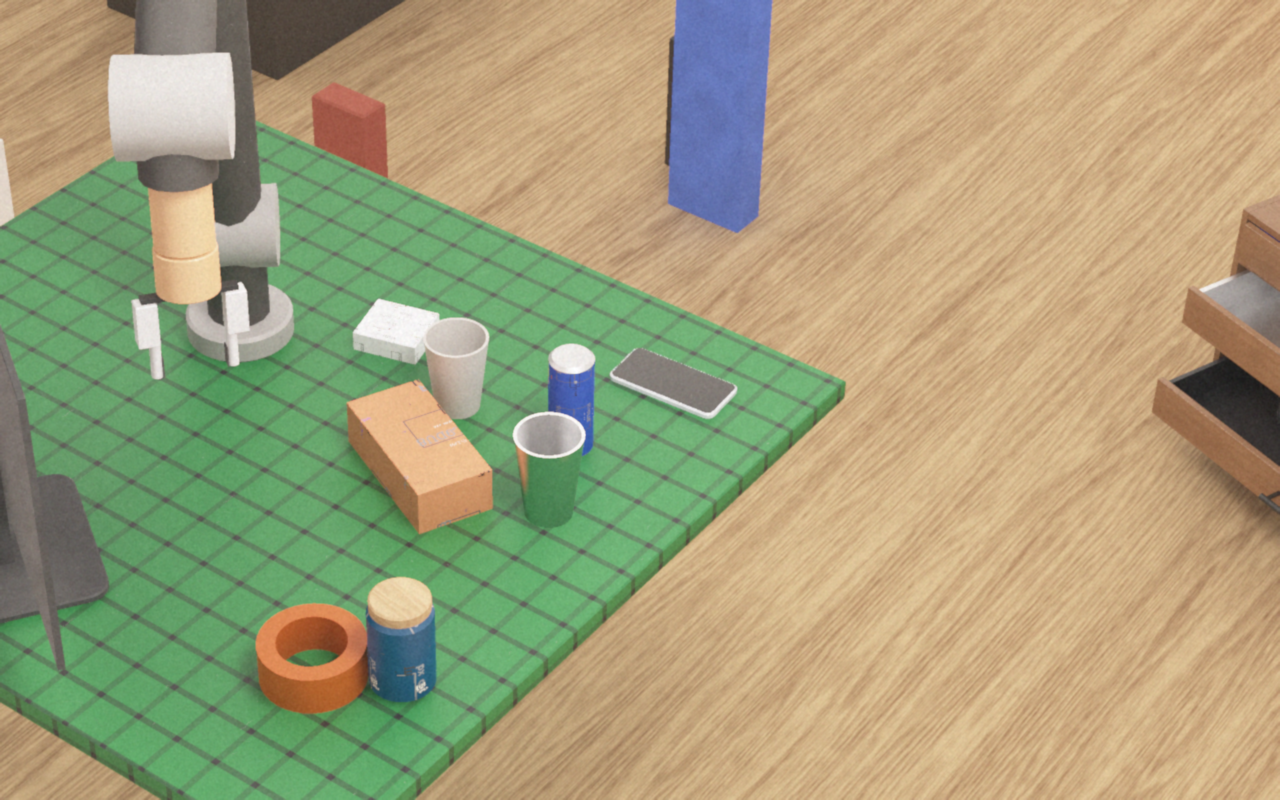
Prompt: point <272, 165> vs the cup at <456, 364>, which is further away
Response: point <272, 165>

Prompt: Depth of the box at <394, 331> from the viewer?
Response: 3.26 m

Prompt: between point <271, 664> and point <1207, 626> which is further from camera
Response: point <1207, 626>

Prompt: Between point <177, 53> and the can at <573, 387>, what's closest to the camera?
Response: point <177, 53>

Prompt: Depth reading at point <8, 723>?
Response: 3.96 m

Prompt: Any idea how far the can at <573, 387> is from point <272, 165>?
Response: 0.74 m

Prompt: Which is the more distant of point <1109, 213> and point <452, 425>?
Response: point <1109, 213>

